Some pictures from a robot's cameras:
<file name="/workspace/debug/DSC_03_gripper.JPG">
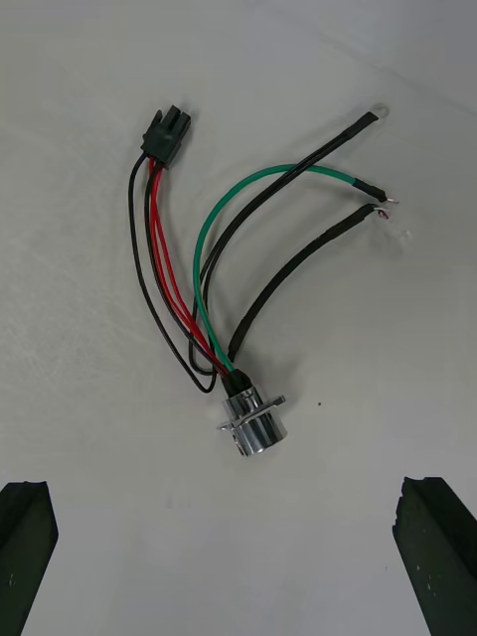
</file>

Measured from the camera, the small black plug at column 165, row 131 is 17.0 cm away.
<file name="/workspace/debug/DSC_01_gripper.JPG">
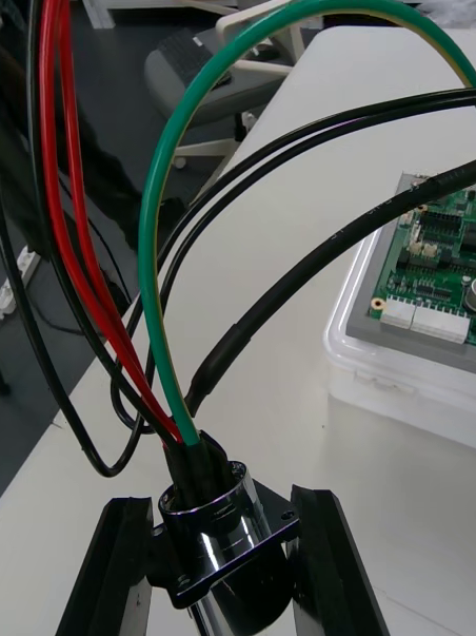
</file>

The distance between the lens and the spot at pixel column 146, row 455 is 39.6 cm.
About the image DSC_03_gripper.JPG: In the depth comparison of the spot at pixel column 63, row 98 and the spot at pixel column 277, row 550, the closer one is the spot at pixel column 63, row 98.
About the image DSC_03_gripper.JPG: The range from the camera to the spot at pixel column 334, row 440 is 21.5 cm.
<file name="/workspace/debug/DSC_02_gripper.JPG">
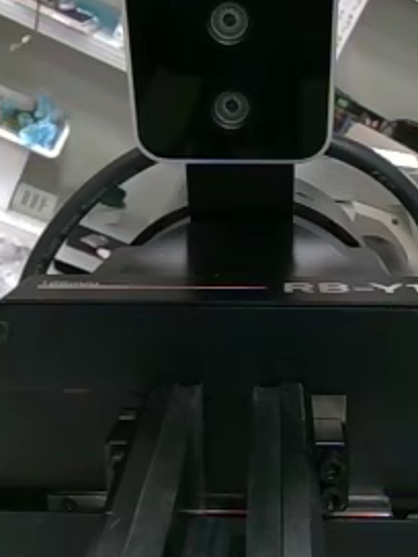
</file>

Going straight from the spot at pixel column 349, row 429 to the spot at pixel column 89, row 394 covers 4.9 cm.
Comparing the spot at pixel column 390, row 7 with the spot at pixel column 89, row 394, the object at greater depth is the spot at pixel column 390, row 7.
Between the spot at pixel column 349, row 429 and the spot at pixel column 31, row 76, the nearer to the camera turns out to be the spot at pixel column 349, row 429.
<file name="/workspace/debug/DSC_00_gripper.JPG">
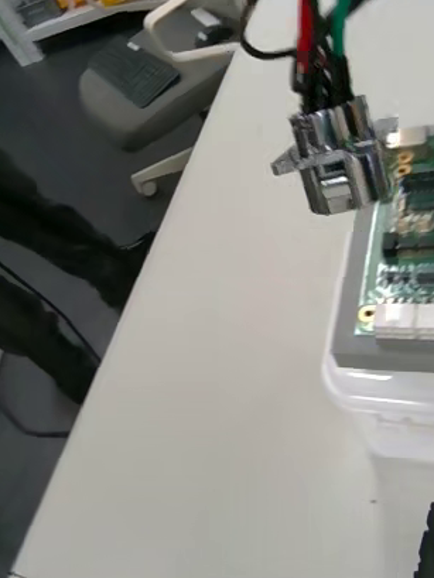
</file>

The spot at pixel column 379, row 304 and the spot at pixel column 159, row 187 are 173.0 cm apart.
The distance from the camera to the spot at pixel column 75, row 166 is 226.5 cm.
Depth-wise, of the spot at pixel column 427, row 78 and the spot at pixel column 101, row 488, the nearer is the spot at pixel column 101, row 488.
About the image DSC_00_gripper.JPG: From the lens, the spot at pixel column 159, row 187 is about 193.6 cm away.
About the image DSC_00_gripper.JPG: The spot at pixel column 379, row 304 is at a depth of 26.8 cm.
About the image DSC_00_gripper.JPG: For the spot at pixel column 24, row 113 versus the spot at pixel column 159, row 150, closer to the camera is the spot at pixel column 159, row 150.
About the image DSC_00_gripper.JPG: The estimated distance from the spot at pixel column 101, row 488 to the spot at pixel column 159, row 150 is 176.9 cm.
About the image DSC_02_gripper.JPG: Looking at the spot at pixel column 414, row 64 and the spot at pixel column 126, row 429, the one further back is the spot at pixel column 414, row 64.
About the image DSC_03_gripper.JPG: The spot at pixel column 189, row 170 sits 18.2 cm from the camera.
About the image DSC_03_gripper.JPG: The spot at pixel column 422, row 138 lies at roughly 18.3 cm from the camera.
